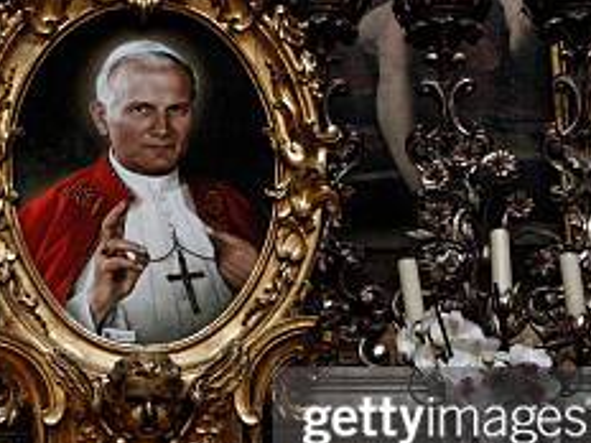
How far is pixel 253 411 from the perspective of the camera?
4466mm

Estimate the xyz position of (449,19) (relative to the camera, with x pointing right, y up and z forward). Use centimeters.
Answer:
(38, 50, 437)

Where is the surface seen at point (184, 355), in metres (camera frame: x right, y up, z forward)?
(-0.28, -0.34, 4.50)

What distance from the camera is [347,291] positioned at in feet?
15.6

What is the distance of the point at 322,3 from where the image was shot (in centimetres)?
446

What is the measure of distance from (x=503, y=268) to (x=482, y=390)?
0.61 m

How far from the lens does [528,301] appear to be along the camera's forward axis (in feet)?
14.9

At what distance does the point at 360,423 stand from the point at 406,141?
0.87 meters

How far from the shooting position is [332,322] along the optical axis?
457 cm

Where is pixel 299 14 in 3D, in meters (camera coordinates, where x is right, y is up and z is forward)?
(0.01, 0.55, 4.70)

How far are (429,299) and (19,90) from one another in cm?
122

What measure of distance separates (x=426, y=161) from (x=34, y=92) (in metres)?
1.07

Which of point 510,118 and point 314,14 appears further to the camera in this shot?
point 510,118

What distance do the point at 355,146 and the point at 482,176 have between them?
0.35m

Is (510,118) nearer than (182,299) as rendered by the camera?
No

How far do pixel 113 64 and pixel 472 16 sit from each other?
1001 mm

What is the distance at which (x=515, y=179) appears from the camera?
5.16 m

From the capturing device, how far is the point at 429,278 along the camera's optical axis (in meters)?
4.60

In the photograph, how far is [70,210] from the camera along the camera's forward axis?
4647mm

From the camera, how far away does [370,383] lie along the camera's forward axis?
15.2 ft
